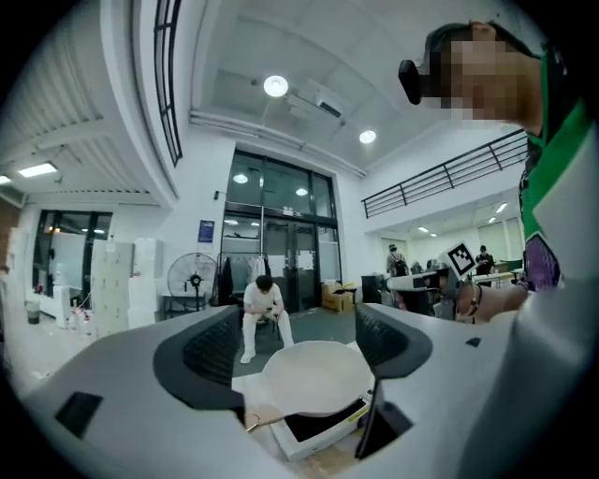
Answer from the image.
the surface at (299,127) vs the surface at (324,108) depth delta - 1.40 metres.
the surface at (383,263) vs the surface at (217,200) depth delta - 3.23 metres.
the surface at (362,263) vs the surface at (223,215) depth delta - 2.30 metres.
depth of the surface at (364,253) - 5.50 metres.
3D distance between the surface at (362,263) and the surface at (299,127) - 5.63 metres.
